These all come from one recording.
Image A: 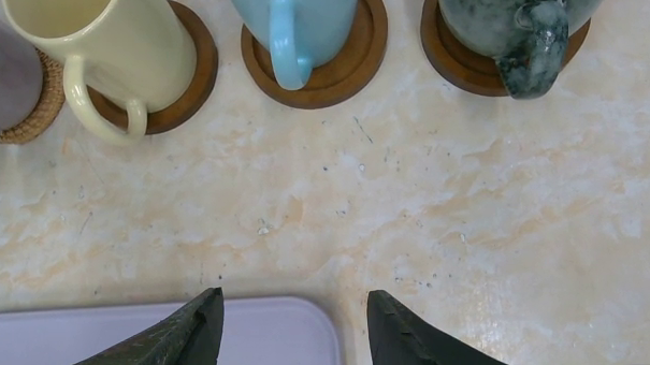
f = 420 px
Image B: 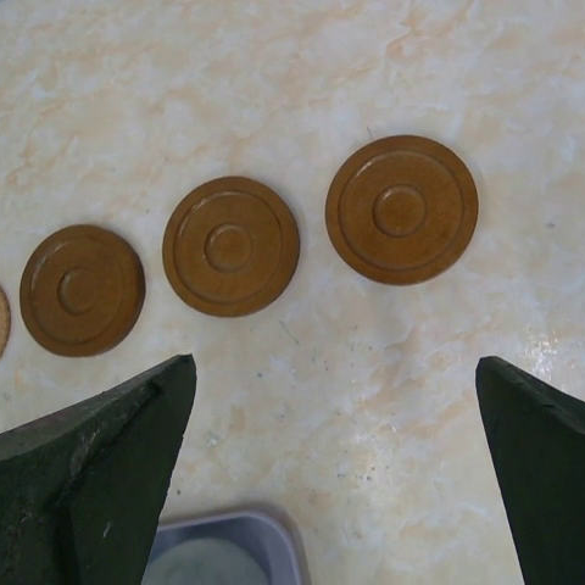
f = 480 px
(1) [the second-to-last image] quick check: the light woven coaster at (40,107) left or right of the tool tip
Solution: left
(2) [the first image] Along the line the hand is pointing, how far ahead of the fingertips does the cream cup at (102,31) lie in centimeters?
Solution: 16 cm
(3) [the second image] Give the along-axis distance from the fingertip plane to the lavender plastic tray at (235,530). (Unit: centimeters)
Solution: 1 cm
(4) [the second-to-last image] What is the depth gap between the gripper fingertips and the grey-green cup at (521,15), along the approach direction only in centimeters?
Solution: 15 cm
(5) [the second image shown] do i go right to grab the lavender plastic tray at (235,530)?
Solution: nope
